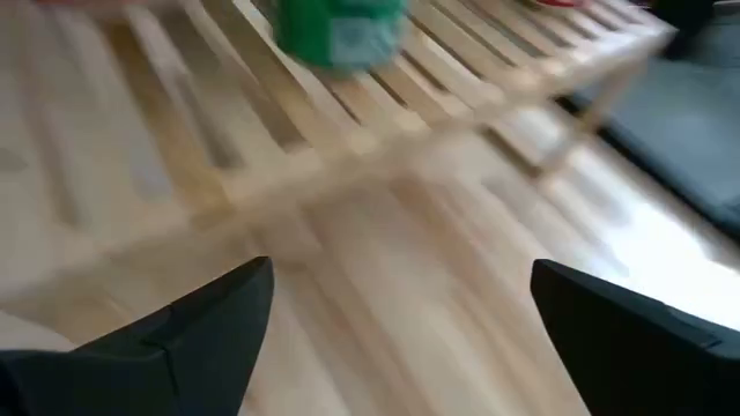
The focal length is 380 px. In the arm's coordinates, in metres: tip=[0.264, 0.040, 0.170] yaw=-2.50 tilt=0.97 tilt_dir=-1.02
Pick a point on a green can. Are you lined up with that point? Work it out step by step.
Green can: pixel (338, 29)
Where the gripper would land, going straight down: (356, 384)
Gap right in the picture ≈ -0.029 m
Gap up in the picture ≈ 0.110 m
Picture right, in the arm's axes = (cos(yaw), sin(yaw)) = (cos(-2.50), sin(-2.50)) = (-0.801, -0.598)
Picture up, in the arm's axes = (-sin(yaw), cos(yaw)) = (0.598, -0.801)
Move = gap right × picture right + gap up × picture up = -0.029 × (-0.801, -0.598) + 0.110 × (0.598, -0.801) = (0.089, -0.071) m
New position = tip + move = (0.264, 0.040) + (0.089, -0.071) = (0.353, -0.031) m
Distance to move = √(0.089² + (-0.071)²) = 0.114 m
Lined up (within 0.02 m)? 0.114 ≥ 0.02, so no
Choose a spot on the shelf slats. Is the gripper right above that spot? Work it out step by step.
Shelf slats: pixel (347, 116)
Where the gripper would land, going straight down: (356, 384)
Gap right in the picture ≈ -0.022 m
Gap up in the picture ≈ 0.086 m
Picture right, in the arm's axes = (cos(yaw), sin(yaw)) = (cos(-2.50), sin(-2.50)) = (-0.801, -0.598)
Picture up, in the arm's axes = (-sin(yaw), cos(yaw)) = (0.598, -0.801)
Move = gap right × picture right + gap up × picture up = -0.022 × (-0.801, -0.598) + 0.086 × (0.598, -0.801) = (0.069, -0.056) m
New position = tip + move = (0.264, 0.040) + (0.069, -0.056) = (0.333, -0.016) m
Distance to move = √(0.069² + (-0.056)²) = 0.089 m
Lined up (within 0.02 m)? 0.089 ≥ 0.02, so no
